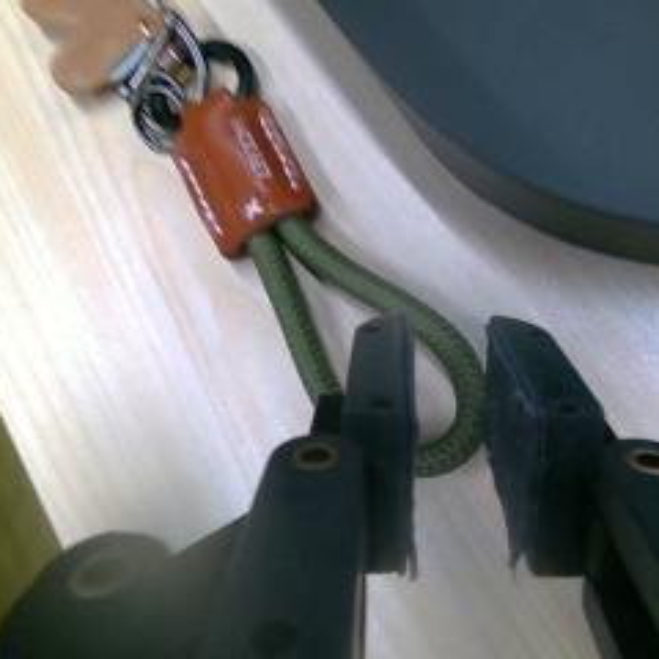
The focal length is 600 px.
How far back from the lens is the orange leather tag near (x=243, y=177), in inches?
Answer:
5.3 inches.
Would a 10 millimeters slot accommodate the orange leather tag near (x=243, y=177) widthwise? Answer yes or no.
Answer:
No.
